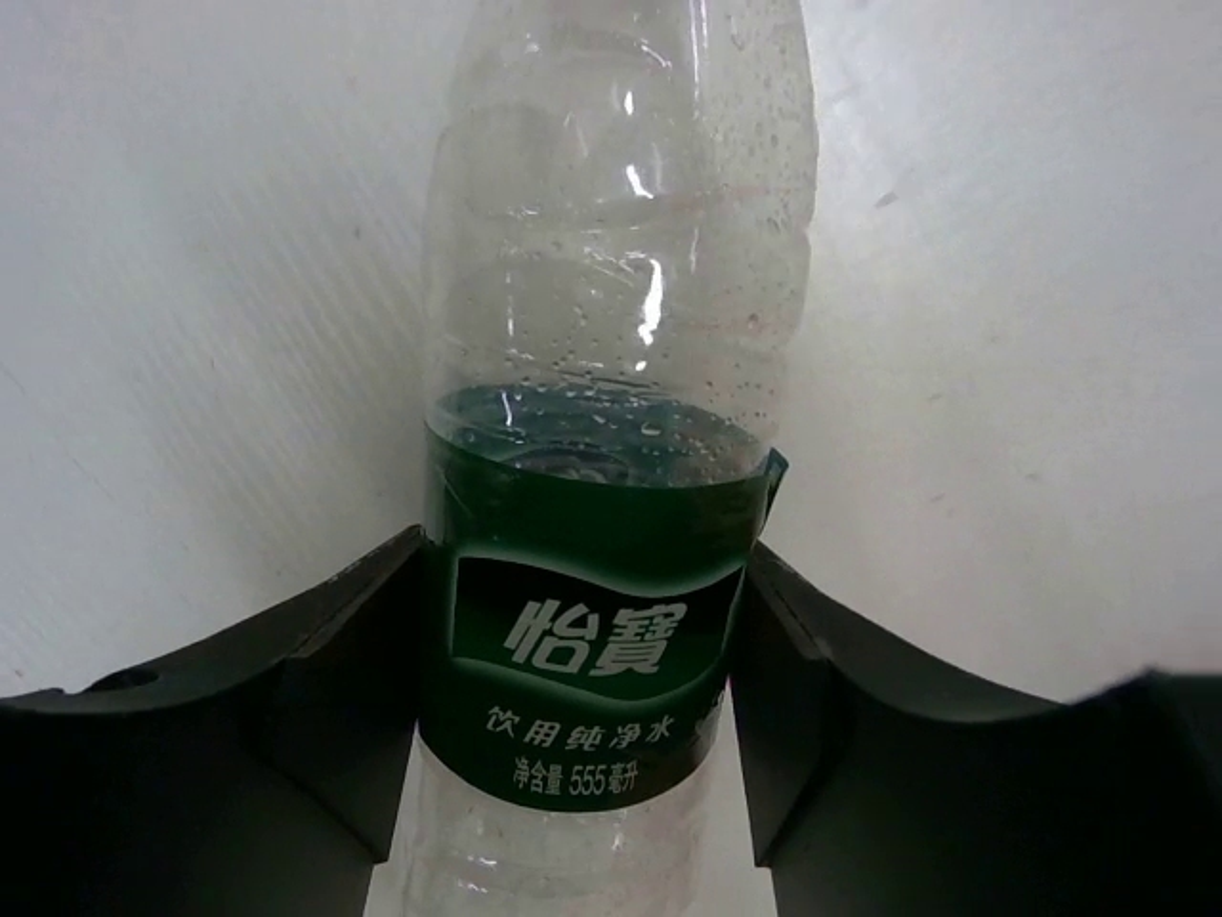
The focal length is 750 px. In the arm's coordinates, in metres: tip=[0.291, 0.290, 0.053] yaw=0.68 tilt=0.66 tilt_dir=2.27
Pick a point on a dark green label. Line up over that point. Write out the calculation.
Dark green label: pixel (608, 575)
Going straight down, the gripper lands at: (579, 553)
Error right in the image ≈ 0.007 m
Error up in the image ≈ 0.012 m (measured in the arm's xy plane; from this camera angle, the point appears below the landing spot)
Image right, in the arm's axes = (cos(yaw), sin(yaw)) = (cos(0.68), sin(0.68)) = (0.778, 0.629)
Image up, in the arm's axes = (-sin(yaw), cos(yaw)) = (-0.629, 0.778)
Move = error right × image right + error up × image up = 0.007 × (0.778, 0.629) + 0.012 × (-0.629, 0.778) = (-0.002, 0.014) m
Goal = tip + move = (0.291, 0.290) + (-0.002, 0.014) = (0.289, 0.304) m
Distance to move = √((-0.002)² + 0.014²) = 0.014 m
Lined up before moving (within 0.02 m)? 0.014 < 0.02, so yes
